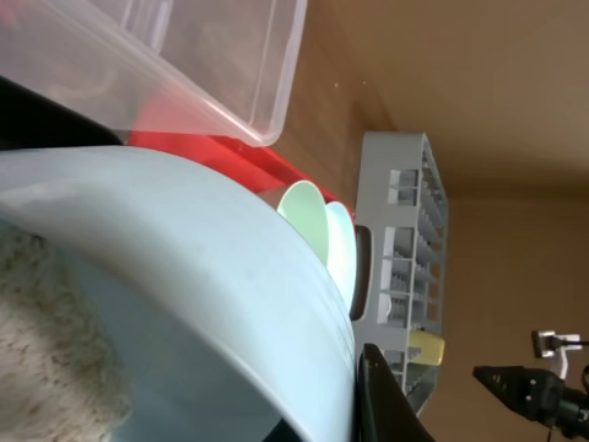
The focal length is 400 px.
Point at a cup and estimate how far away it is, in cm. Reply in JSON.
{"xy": [425, 350], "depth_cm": 79.3}
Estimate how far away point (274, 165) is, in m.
0.377
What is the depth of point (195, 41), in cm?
23.6
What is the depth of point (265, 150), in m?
0.354
